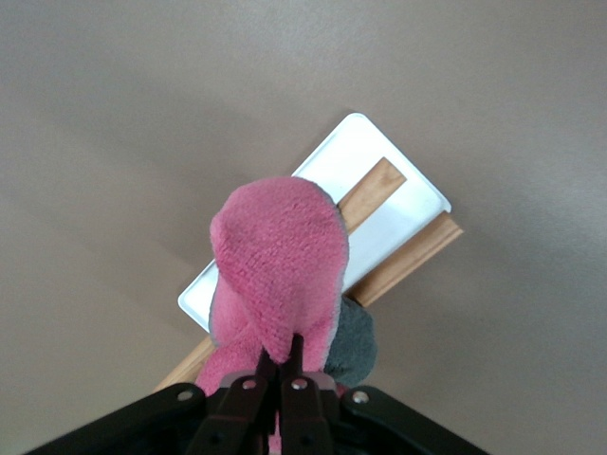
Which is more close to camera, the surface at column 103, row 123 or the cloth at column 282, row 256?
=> The cloth at column 282, row 256
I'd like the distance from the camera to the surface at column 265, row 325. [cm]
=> 14 cm
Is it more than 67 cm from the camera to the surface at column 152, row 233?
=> No
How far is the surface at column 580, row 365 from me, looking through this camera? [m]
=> 0.30 m
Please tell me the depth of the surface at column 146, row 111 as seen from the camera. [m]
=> 0.30 m
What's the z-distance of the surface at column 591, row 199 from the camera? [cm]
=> 26 cm
